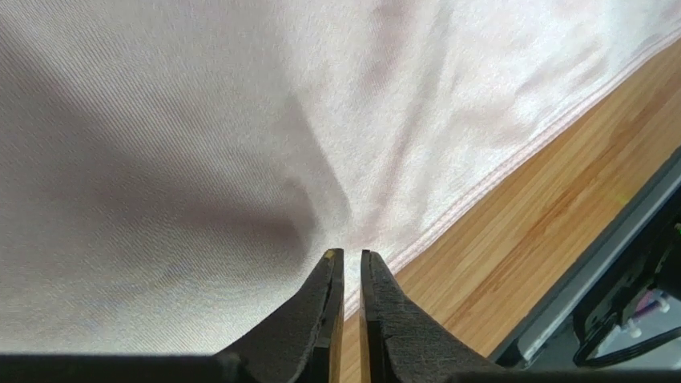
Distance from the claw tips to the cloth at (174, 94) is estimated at 6.8 centimeters.
